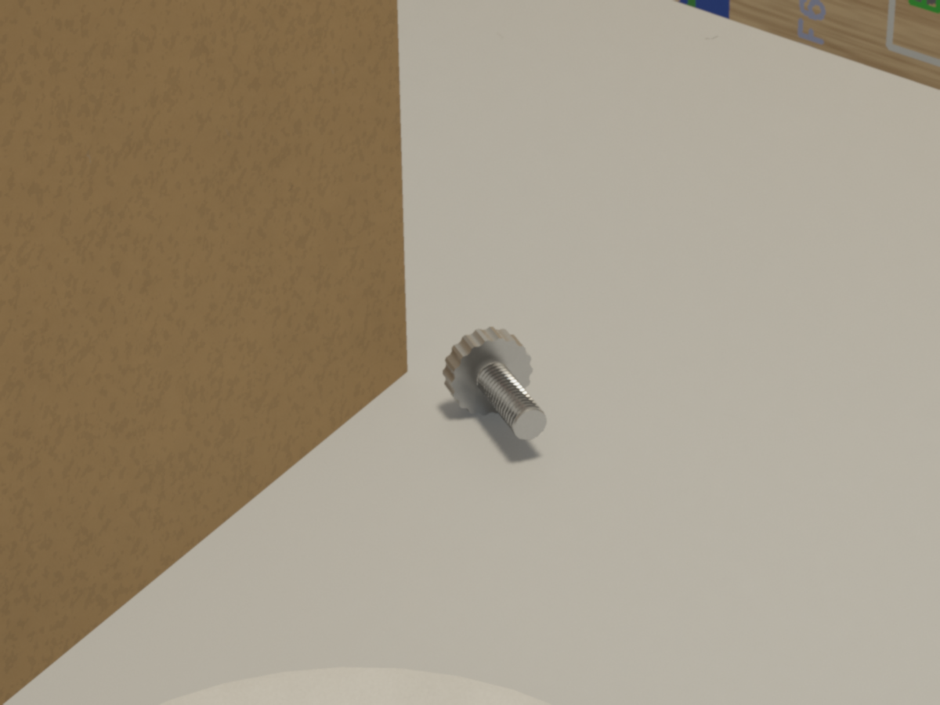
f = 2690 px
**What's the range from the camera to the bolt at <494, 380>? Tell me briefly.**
In camera coordinates, the bolt at <494, 380> has a depth of 72.8cm.

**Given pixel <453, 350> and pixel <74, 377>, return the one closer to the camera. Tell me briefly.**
Comparing how far pixel <453, 350> and pixel <74, 377> are from the camera, the nearer is pixel <74, 377>.

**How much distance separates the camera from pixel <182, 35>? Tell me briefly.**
In camera coordinates, pixel <182, 35> has a depth of 62.7cm.

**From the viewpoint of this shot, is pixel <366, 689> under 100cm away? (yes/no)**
Yes

